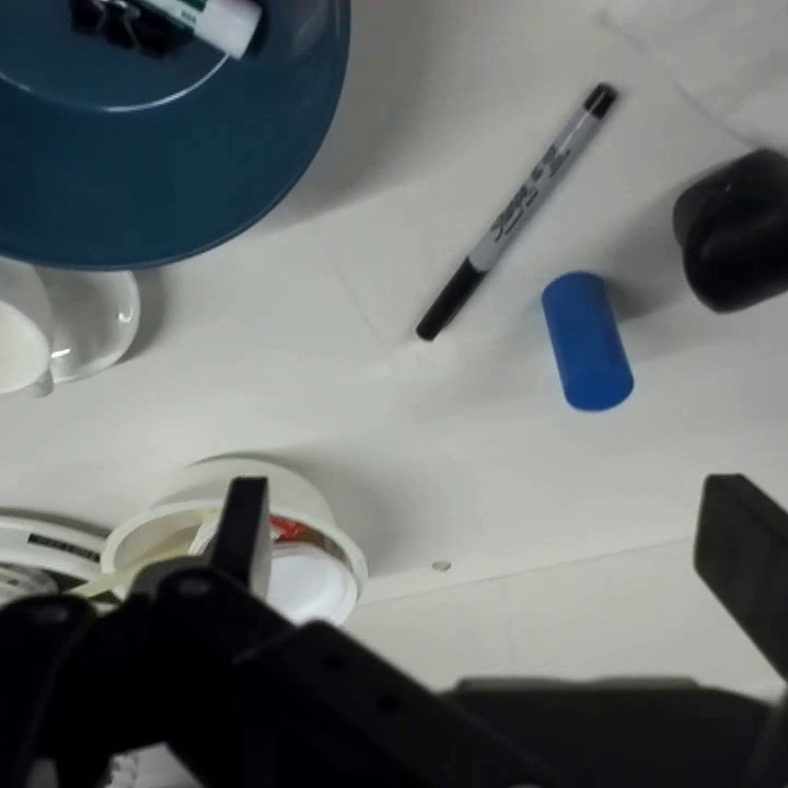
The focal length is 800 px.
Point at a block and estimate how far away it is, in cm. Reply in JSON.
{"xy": [588, 342], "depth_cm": 34.7}
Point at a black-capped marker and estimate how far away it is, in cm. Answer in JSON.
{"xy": [518, 211], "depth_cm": 33.6}
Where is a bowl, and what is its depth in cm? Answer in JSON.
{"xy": [47, 182], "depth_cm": 29.0}
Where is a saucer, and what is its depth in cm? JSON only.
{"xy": [91, 319], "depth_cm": 37.1}
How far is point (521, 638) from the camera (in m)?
0.539
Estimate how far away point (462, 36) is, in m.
0.291
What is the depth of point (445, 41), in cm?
29.2
